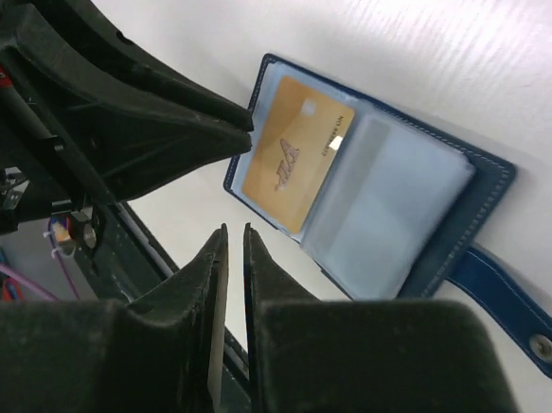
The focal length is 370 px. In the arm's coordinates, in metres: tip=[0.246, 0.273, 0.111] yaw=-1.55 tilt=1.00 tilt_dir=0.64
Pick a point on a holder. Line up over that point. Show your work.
Holder: pixel (486, 186)
Spot straight below the gripper: (340, 208)
Offset right in the image ≈ 0.071 m
Offset up in the image ≈ 0.017 m
Image right, in the arm's axes = (cos(yaw), sin(yaw)) = (cos(-1.55), sin(-1.55)) = (0.021, -1.000)
Image up, in the arm's axes = (-sin(yaw), cos(yaw)) = (1.000, 0.021)
Move = offset right × image right + offset up × image up = 0.071 × (0.021, -1.000) + 0.017 × (1.000, 0.021) = (0.018, -0.071) m
Goal = tip + move = (0.246, 0.273) + (0.018, -0.071) = (0.264, 0.202) m
Distance to move = √(0.018² + (-0.071)²) = 0.073 m
Lined up already (within 0.02 m)? 0.073 ≥ 0.02, so no
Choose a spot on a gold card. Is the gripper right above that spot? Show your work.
Gold card: pixel (296, 148)
Spot straight below the gripper: (340, 208)
Offset right in the image ≈ -0.028 m
Offset up in the image ≈ 0.034 m
Image right, in the arm's axes = (cos(yaw), sin(yaw)) = (cos(-1.55), sin(-1.55)) = (0.021, -1.000)
Image up, in the arm's axes = (-sin(yaw), cos(yaw)) = (1.000, 0.021)
Move = offset right × image right + offset up × image up = -0.028 × (0.021, -1.000) + 0.034 × (1.000, 0.021) = (0.033, 0.029) m
Goal = tip + move = (0.246, 0.273) + (0.033, 0.029) = (0.279, 0.302) m
Distance to move = √(0.033² + 0.029²) = 0.044 m
Lined up (within 0.02 m)? 0.044 ≥ 0.02, so no
